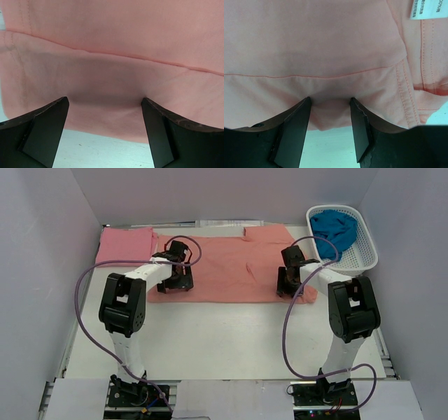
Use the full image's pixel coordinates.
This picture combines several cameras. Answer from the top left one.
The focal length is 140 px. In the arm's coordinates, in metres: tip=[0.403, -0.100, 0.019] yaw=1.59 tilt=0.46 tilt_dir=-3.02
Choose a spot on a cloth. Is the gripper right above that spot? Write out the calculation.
Cloth: pixel (112, 52)
Where the gripper would land: (104, 99)
Offset right in the image ≈ 0.008 m
Offset up in the image ≈ 0.052 m
Image right, in the arm's axes = (cos(yaw), sin(yaw)) = (cos(1.59), sin(1.59)) = (-0.019, 1.000)
Image up, in the arm's axes = (-sin(yaw), cos(yaw)) = (-1.000, -0.019)
Move = offset right × image right + offset up × image up = 0.008 × (-0.019, 1.000) + 0.052 × (-1.000, -0.019) = (-0.052, 0.007) m
New position = tip + move = (0.403, -0.100) + (-0.052, 0.007) = (0.351, -0.093) m
Distance to move = √((-0.052)² + 0.007²) = 0.052 m
Lined up (within 0.02 m)? 0.052 ≥ 0.02, so no
